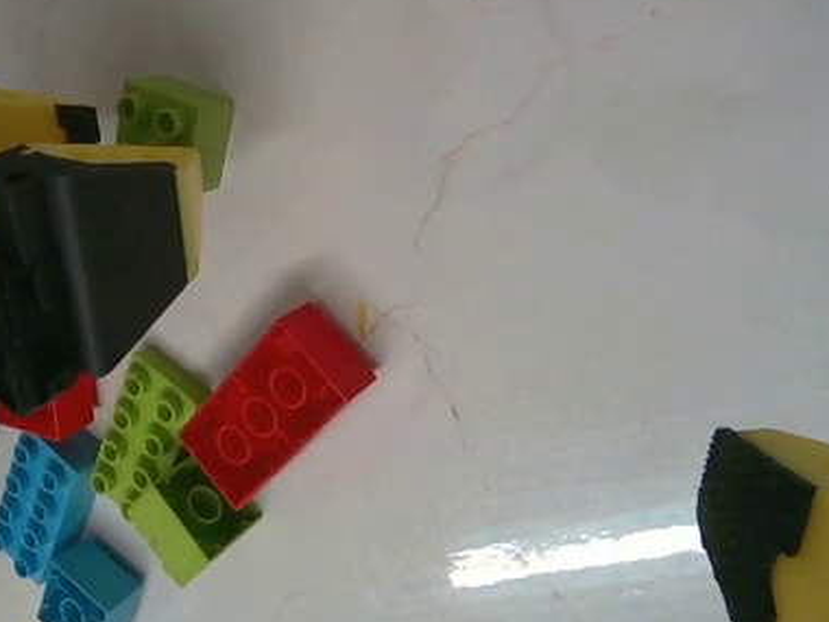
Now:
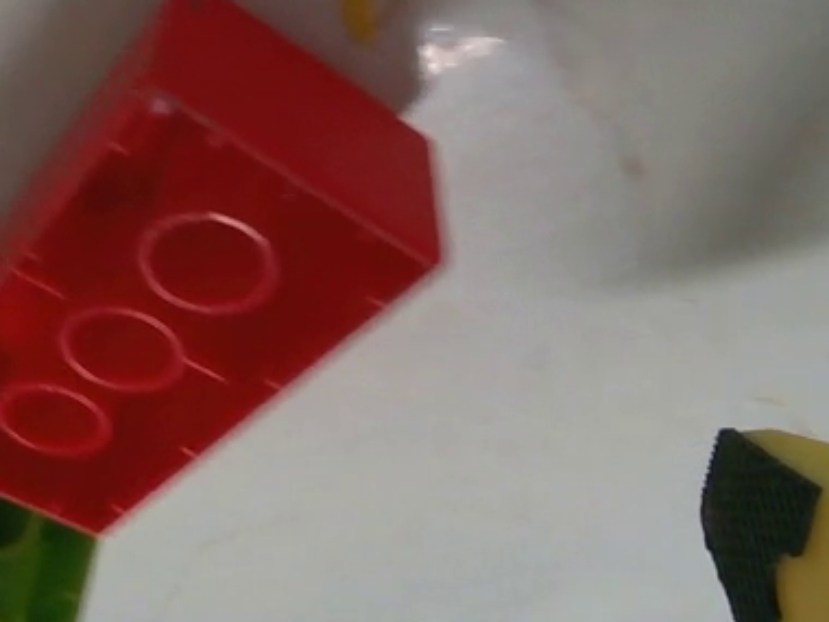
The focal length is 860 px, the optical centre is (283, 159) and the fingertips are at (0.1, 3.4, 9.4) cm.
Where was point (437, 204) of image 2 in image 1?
[359, 391]
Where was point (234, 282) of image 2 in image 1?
[294, 396]
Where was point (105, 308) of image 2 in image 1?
[257, 398]
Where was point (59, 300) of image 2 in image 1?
[244, 393]
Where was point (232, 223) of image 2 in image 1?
[293, 372]
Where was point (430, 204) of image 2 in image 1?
[360, 390]
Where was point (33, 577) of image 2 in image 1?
[212, 533]
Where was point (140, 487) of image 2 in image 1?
[255, 484]
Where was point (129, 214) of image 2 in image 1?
[268, 363]
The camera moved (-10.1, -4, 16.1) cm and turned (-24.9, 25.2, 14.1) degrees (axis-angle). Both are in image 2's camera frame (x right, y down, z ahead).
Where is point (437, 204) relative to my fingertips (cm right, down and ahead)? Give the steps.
Same point in image 1: (359, 391)
Lens distortion: small
Corrected for the turn = (359, 391) rotated by (24.9, -25.2, -14.1) degrees = (-23, 33)
Disparity in x = -23 - 437 = -460 px
Pixels from centre = -23 - 283 = -306 px
Depth = (focal length * move right - pixels from centre * move ahead) / disparity = (860 * (-10.1) - (-306) * 16.1) / (-460) = (-8686 - (-4926.6)) / (-460) = -3759.4 / (-460) = 8.2 cm
Right of the camera = (x - centre x) * depth / focal length = (437 - 283) * 8.2 / 860 = 1.5 cm
Down from the camera = (y - centre y) * depth / focal length = (204 - 159) * 8.2 / 860 = 0.4 cm
Offset = (right, down, depth) - fingertips = (1.5, 0.4, 8.2) - (0.1, 3.4, 9.4) = (1.4, -3.0, -1.2) cm
Would the fingertips close on that exact spot? no
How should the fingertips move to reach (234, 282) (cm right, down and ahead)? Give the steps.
Same point in image 1: (294, 396)
Lens distortion: small
Corrected for the turn = (294, 396) rotated by (24.9, -25.2, -14.1) degrees = (-91, 57)
Disparity in x = -91 - 234 = -325 px
Pixels from centre = -91 - 283 = -374 px
Depth = (focal length * move right - pixels from centre * move ahead) / disparity = (860 * (-10.1) - (-374) * 16.1) / (-325) = (-8686 - (-6021.4)) / (-325) = -2664.6 / (-325) = 8.2 cm
Right of the camera = (x - centre x) * depth / focal length = (234 - 283) * 8.2 / 860 = -0.5 cm
Down from the camera = (y - centre y) * depth / focal length = (282 - 159) * 8.2 / 860 = 1.2 cm
Offset = (right, down, depth) - fingertips = (-0.5, 1.2, 8.2) - (0.1, 3.4, 9.4) = (-0.6, -2.2, -1.2) cm
Would the fingertips close on that exact spot? no
